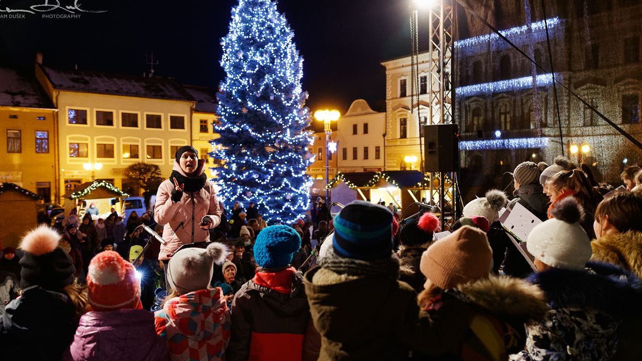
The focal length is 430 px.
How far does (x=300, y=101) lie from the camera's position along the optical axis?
58.5 feet

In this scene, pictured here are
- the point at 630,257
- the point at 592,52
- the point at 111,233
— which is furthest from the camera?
the point at 111,233

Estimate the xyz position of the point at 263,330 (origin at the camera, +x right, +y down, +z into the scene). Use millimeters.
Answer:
(-356, 928, 2696)

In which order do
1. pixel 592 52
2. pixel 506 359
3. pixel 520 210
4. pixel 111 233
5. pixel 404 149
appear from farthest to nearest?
1. pixel 404 149
2. pixel 111 233
3. pixel 592 52
4. pixel 520 210
5. pixel 506 359

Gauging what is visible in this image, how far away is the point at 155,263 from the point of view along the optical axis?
230 inches

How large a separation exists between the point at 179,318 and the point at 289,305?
64 cm

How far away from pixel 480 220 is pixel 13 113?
33460 millimetres

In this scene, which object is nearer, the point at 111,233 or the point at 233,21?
the point at 111,233

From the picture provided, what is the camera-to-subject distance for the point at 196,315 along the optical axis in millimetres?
2537

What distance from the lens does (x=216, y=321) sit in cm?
261

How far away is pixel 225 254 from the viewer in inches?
129

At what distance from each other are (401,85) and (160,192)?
111 ft

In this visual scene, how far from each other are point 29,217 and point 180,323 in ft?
43.0

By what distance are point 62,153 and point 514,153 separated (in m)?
30.5

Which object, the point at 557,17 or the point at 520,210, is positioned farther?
the point at 557,17

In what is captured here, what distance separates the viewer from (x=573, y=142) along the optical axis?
7.83 m

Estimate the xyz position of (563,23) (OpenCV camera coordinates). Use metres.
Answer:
(4.43, -2.86, 7.86)

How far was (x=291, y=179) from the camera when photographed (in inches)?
685

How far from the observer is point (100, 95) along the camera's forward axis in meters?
31.2

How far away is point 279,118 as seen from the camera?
1733 cm

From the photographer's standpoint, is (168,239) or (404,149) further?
(404,149)

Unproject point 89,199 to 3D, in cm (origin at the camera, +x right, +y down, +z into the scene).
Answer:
(-1051, 86, 1972)

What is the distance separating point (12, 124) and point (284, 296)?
1310 inches
